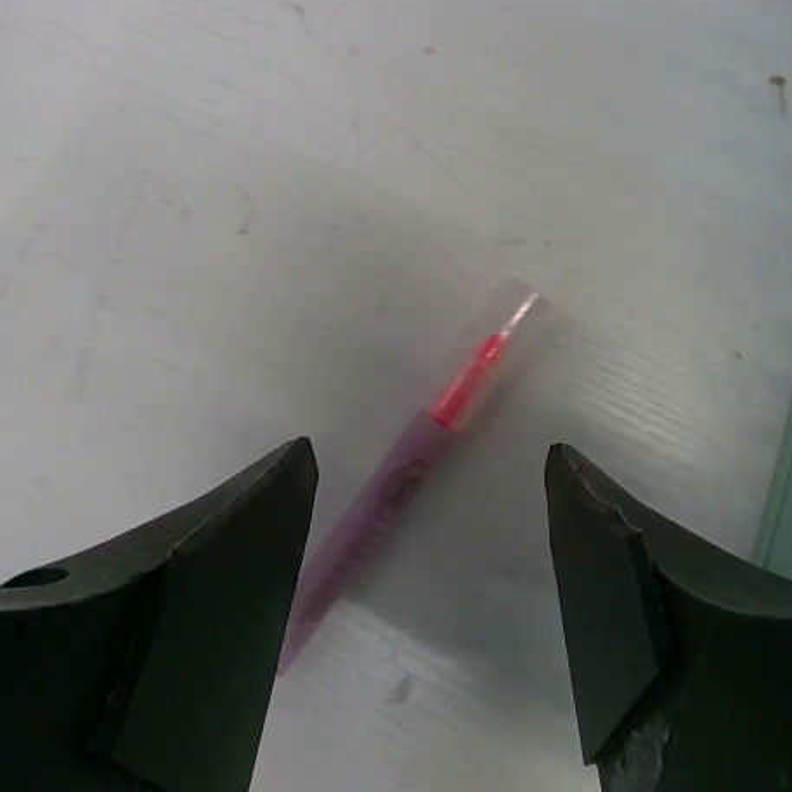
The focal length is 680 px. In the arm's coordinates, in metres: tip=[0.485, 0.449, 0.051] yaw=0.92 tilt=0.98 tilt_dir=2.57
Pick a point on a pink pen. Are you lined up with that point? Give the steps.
Pink pen: at (378, 506)
Where the gripper would land if lowered vertically: (440, 460)
Gap right in the picture ≈ -0.016 m
Gap up in the picture ≈ -0.011 m
Picture right, in the arm's axes = (cos(yaw), sin(yaw)) = (cos(0.92), sin(0.92)) = (0.606, 0.796)
Picture up, in the arm's axes = (-sin(yaw), cos(yaw)) = (-0.796, 0.606)
Move = gap right · picture right + gap up · picture up = -0.016 · (0.606, 0.796) + (-0.011) · (-0.796, 0.606) = (-0.001, -0.019) m
New position = tip + move = (0.485, 0.449) + (-0.001, -0.019) = (0.484, 0.430) m
Distance to move = √((-0.001)² + (-0.019)²) = 0.019 m
Lined up (within 0.02 m)? 0.019 < 0.02, so yes
